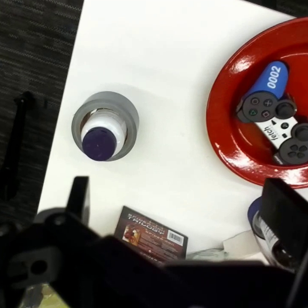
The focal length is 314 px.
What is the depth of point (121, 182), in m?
0.575
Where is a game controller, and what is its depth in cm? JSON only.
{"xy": [276, 130], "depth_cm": 44.9}
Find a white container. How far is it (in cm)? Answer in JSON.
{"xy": [106, 123], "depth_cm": 43.6}
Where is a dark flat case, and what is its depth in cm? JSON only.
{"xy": [150, 235], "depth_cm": 58.1}
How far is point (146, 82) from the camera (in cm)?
49.2
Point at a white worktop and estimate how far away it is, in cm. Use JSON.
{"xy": [174, 85], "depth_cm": 48.7}
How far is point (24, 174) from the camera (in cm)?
151.2
